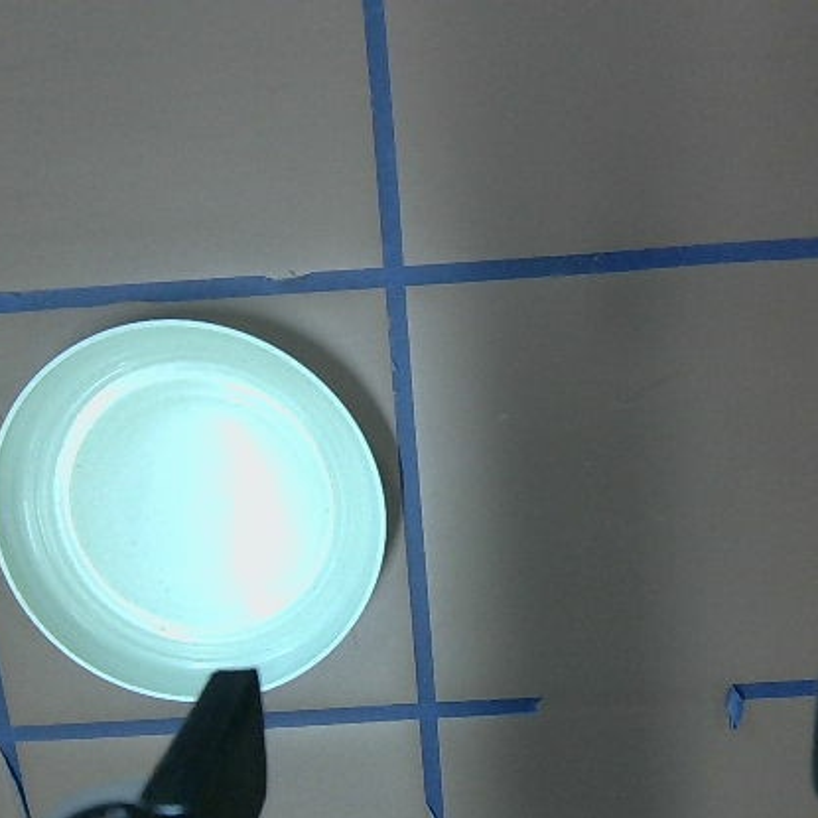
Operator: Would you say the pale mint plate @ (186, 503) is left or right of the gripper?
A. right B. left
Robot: B
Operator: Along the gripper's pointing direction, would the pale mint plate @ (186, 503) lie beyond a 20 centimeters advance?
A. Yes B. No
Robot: A
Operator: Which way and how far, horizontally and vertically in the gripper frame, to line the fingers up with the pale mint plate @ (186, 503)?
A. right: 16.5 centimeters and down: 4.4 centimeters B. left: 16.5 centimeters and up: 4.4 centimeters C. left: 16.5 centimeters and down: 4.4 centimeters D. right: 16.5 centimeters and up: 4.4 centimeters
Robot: C
